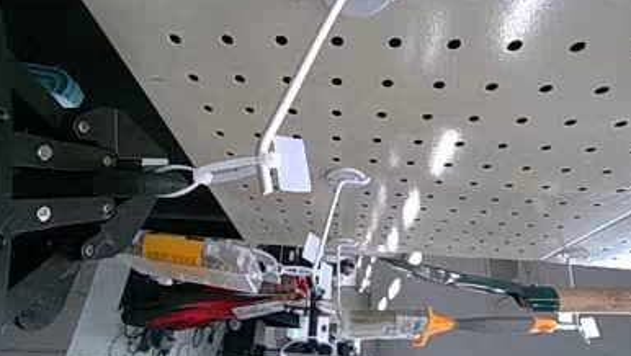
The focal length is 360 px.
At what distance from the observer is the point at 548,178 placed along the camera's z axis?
283 mm

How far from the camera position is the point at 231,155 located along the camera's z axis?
0.296 metres

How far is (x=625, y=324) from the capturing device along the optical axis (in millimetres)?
1608

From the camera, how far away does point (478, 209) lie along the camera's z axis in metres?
0.347

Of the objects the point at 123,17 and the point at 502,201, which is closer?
the point at 123,17

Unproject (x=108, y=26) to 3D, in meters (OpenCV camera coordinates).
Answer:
(-0.110, -0.081, 0.185)

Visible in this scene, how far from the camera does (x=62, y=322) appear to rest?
1.687 ft

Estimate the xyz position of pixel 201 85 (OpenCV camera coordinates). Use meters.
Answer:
(-0.071, -0.058, 0.221)

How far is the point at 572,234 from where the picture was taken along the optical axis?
0.381 meters

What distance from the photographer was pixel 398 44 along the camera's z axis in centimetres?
18.2

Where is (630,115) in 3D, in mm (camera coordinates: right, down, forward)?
(186, -37, 211)

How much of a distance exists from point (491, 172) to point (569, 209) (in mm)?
112

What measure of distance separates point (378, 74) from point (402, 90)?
20 millimetres

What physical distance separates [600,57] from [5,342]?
0.635 metres

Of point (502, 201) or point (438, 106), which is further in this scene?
point (502, 201)

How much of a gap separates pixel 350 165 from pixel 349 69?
4.22 inches

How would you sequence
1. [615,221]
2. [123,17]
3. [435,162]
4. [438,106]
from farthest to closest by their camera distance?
[615,221]
[435,162]
[438,106]
[123,17]

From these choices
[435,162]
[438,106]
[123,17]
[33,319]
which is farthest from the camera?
[33,319]

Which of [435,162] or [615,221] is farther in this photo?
[615,221]

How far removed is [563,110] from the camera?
21.2 cm

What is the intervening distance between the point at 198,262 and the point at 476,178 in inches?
8.93

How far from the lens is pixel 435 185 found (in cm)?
30.9

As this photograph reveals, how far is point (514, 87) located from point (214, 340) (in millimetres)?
3318
